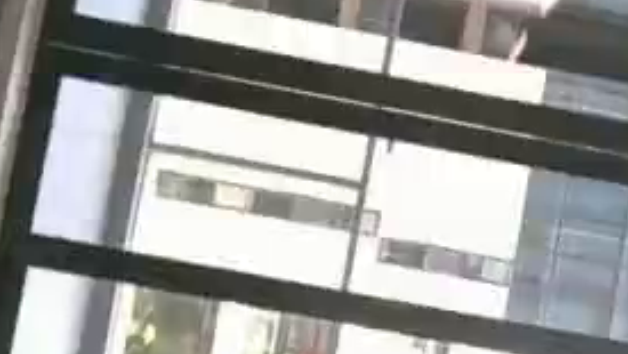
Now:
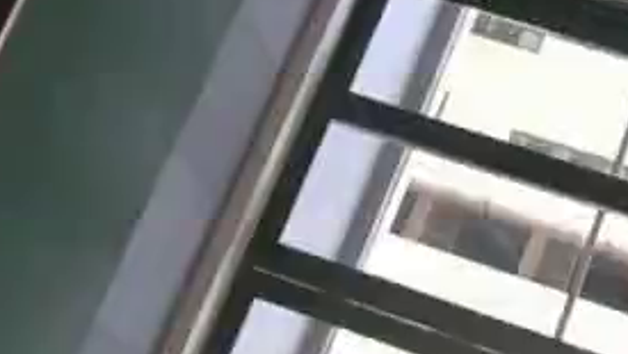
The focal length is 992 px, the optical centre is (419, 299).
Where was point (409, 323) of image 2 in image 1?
[228, 78]
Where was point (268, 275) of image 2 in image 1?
[69, 49]
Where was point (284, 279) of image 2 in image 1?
[88, 52]
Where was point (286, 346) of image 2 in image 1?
[106, 124]
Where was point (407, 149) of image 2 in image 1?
out of view
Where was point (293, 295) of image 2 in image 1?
[101, 67]
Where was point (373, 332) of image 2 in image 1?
[192, 93]
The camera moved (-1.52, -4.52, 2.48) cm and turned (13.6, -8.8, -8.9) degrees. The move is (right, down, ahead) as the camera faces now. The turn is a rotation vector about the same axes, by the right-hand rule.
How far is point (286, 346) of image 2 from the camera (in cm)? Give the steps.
In image 1: (106, 124)
Lens distortion: small
With the camera's turn undone = (106, 124) rotated by (-13.6, 8.8, 8.9) degrees = (282, 330)
Shift in y = 330 − 346 = -16 px
Pixels from centre = 330 − 299 = 31 px
Depth = (focal length × move down − pixels from centre × move ahead) ÷ shift = (992 × (-4.52) − 31 × 2.48) ÷ (-16) = (-4483.84 − 76.88) ÷ (-16) = -4560.72 ÷ (-16) = 285.0 cm
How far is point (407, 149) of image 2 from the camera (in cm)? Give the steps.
In image 1: out of view, so can't triangulate
Estimated depth ≈ 297.2 cm
